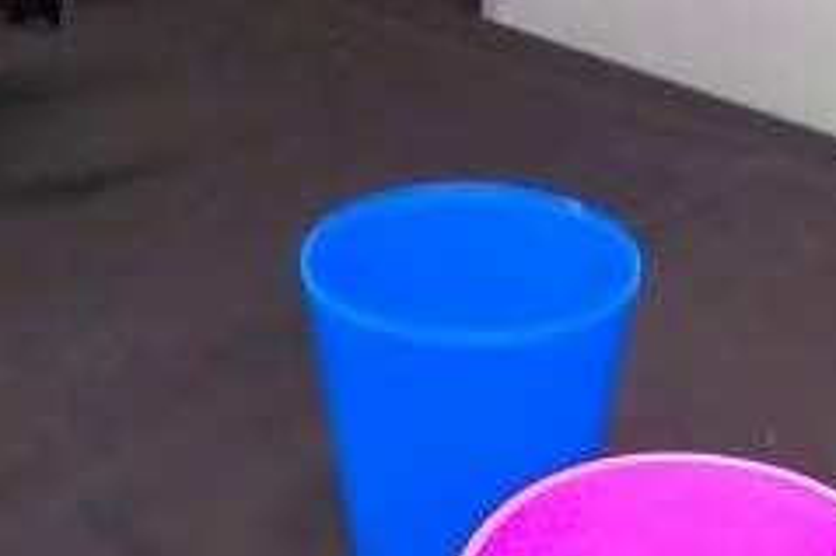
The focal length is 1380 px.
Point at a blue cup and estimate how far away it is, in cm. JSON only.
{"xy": [466, 302], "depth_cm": 29.6}
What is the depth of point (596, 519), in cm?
17.4
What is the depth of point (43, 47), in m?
0.588
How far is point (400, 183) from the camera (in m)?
0.488
